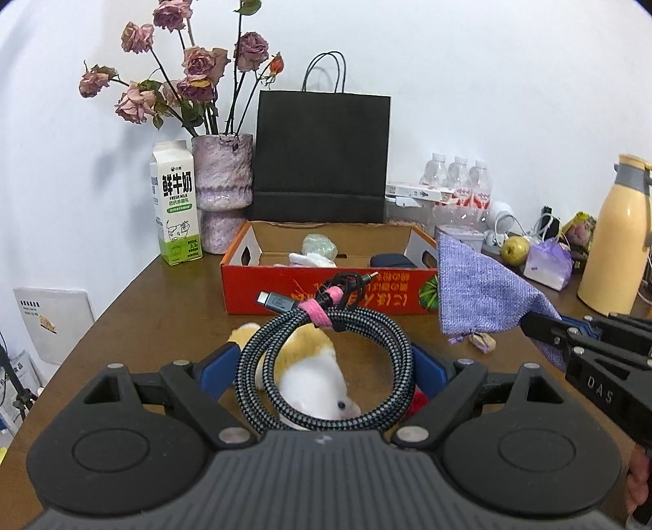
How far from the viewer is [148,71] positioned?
20.14 inches

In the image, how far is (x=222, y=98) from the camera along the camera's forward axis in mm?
570

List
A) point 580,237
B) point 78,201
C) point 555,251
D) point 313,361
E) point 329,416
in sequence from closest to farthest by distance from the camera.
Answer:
point 329,416, point 313,361, point 555,251, point 78,201, point 580,237

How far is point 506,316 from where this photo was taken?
0.18 meters

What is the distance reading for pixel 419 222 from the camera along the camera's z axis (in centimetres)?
61.6

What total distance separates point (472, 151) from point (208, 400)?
30.94 inches

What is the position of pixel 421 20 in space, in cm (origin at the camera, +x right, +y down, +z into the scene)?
(23.5, -60.3, 51.6)

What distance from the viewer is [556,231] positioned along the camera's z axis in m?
0.70

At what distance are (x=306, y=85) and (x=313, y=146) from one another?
7.13 inches

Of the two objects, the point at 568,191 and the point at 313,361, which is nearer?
the point at 313,361

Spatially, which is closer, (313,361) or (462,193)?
(313,361)

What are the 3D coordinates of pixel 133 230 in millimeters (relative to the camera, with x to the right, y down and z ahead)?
(-487, -105, 659)

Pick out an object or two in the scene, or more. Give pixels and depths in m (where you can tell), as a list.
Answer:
- yellow flask (611, 236)
- open red cardboard box (272, 280): 0.368 m
- coiled braided cable (285, 351)

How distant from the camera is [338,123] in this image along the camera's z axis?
51.7cm

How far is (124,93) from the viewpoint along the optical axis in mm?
348

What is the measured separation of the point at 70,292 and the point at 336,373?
0.92 meters

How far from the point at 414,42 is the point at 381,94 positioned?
0.567ft

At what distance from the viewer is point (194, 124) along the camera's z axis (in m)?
0.48
